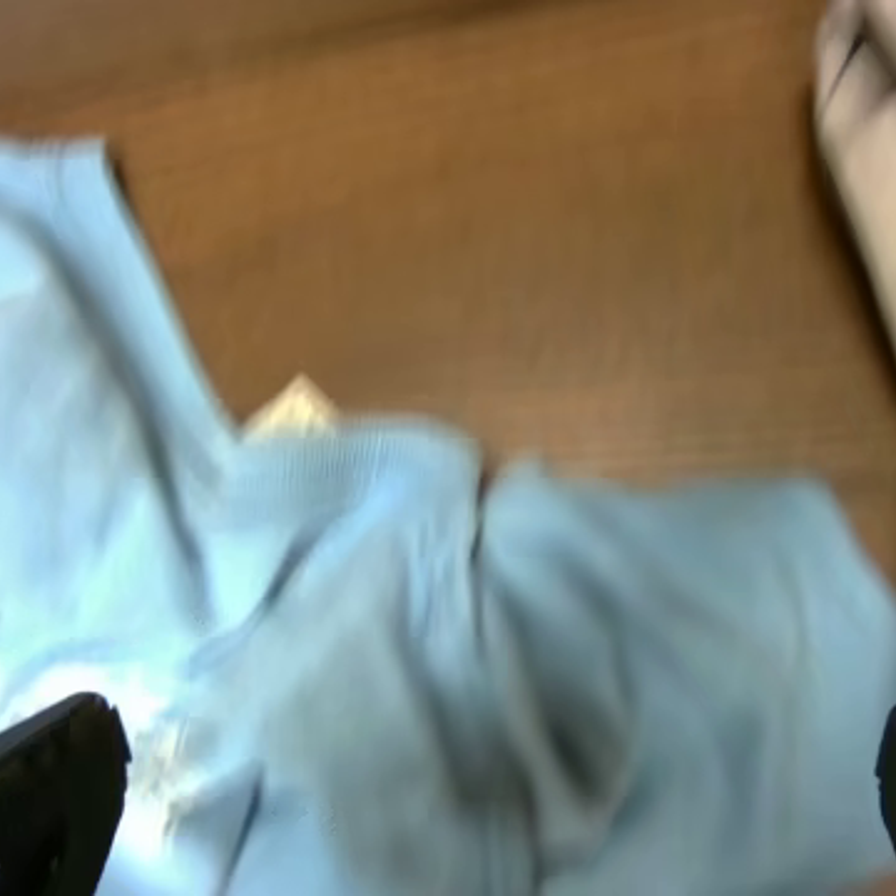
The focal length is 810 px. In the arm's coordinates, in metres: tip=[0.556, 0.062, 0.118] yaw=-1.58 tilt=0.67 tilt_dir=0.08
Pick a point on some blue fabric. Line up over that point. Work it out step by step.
Blue fabric: at (538, 688)
Spot straight below the gripper: (536, 686)
Error right in the picture ≈ 0.000 m
Error up in the picture ≈ -0.001 m
Picture right, in the arm's axes = (cos(yaw), sin(yaw)) = (cos(-1.58), sin(-1.58)) = (-0.009, -1.000)
Picture up, in the arm's axes = (-sin(yaw), cos(yaw)) = (1.000, -0.009)
Move = error right × picture right + error up × picture up = 0.000 × (-0.009, -1.000) + (-0.001) × (1.000, -0.009) = (-0.001, 0.000) m
Target = tip + move = (0.556, 0.062) + (-0.001, 0.000) = (0.555, 0.062) m
Distance to move = √((-0.001)² + 0.000²) = 0.001 m
Lined up already (within 0.02 m)? 0.001 < 0.02, so yes
